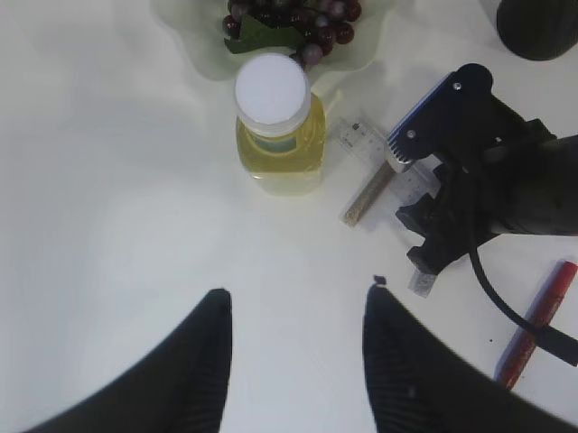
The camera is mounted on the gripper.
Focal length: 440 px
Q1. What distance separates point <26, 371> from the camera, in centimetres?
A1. 41.7 cm or so.

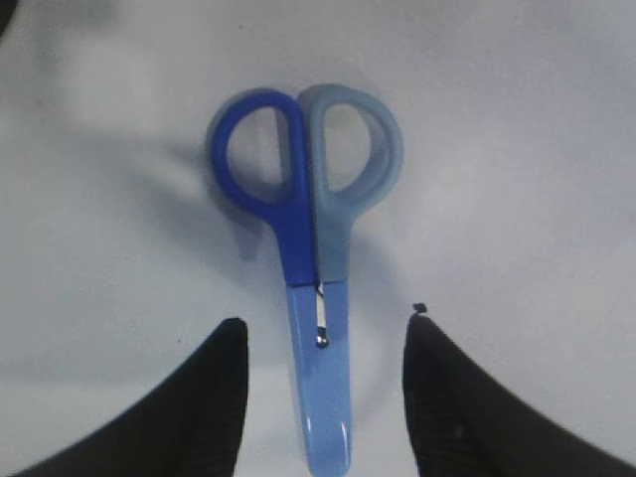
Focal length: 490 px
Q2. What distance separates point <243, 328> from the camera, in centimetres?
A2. 11.1 cm or so.

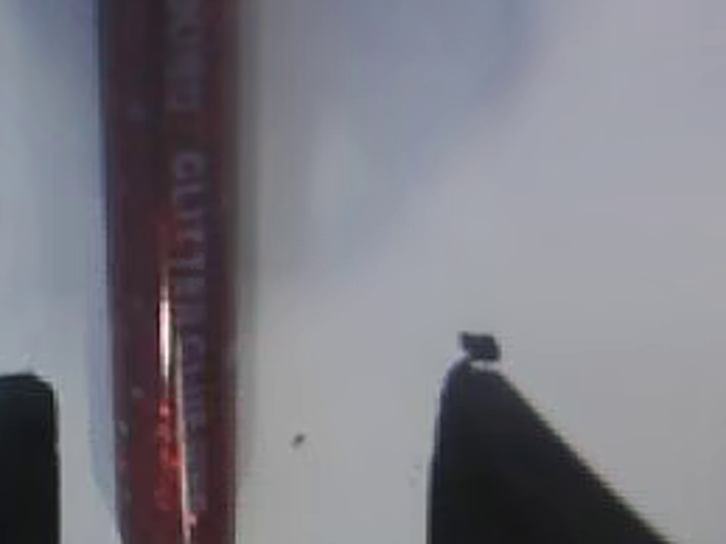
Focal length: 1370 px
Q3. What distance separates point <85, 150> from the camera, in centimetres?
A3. 14.6 cm or so.

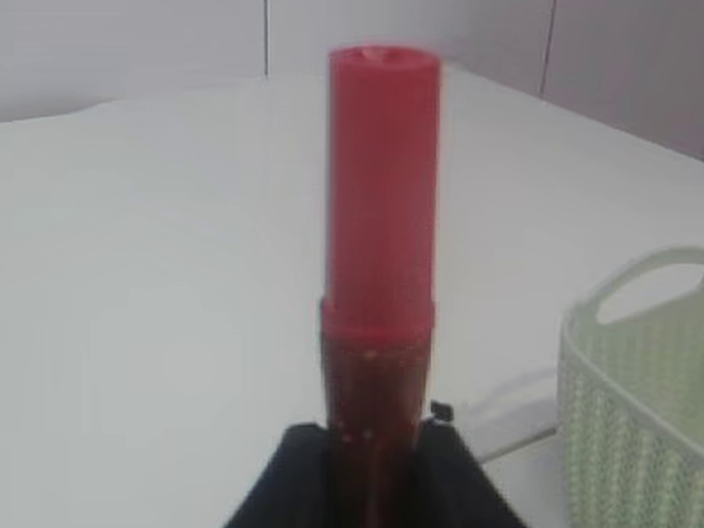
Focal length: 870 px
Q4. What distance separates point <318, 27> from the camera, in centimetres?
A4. 93.8 cm or so.

